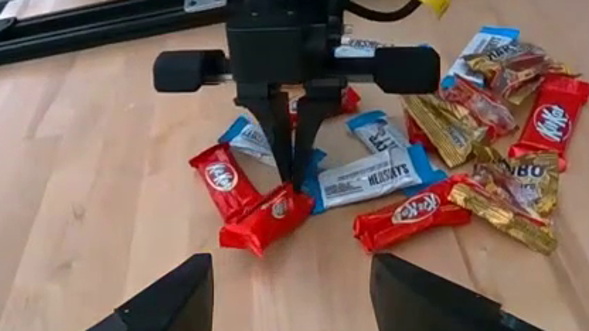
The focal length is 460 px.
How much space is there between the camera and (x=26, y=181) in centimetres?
40.6

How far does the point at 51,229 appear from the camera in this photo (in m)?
0.363

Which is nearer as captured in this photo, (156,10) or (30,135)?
(30,135)

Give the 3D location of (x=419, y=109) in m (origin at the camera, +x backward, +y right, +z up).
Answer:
(-0.384, 0.099, 0.044)

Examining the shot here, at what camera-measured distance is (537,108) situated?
37.5 cm

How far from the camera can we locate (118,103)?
1.535 feet

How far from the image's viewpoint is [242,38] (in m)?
0.261

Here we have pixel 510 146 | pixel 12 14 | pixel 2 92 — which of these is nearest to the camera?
pixel 510 146

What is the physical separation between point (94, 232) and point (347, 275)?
20.4cm

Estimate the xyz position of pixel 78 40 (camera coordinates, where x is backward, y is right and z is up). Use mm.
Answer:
(-548, -264, 153)

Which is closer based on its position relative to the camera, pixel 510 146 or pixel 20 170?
pixel 510 146

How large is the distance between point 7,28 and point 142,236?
41.7 cm

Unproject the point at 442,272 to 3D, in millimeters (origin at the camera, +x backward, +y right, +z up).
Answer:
(-299, 94, -69)

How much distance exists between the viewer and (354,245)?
0.320 m

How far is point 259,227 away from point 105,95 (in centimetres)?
27.2

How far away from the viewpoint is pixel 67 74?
20.50 inches

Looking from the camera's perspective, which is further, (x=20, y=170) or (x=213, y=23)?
(x=213, y=23)

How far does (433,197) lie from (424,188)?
0.058 ft

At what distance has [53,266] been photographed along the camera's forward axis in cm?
33.6

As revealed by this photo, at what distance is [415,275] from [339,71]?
0.747ft

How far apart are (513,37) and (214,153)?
287 mm

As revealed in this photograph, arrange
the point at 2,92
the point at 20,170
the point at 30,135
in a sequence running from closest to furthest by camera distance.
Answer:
1. the point at 20,170
2. the point at 30,135
3. the point at 2,92

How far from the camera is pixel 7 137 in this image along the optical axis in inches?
17.91
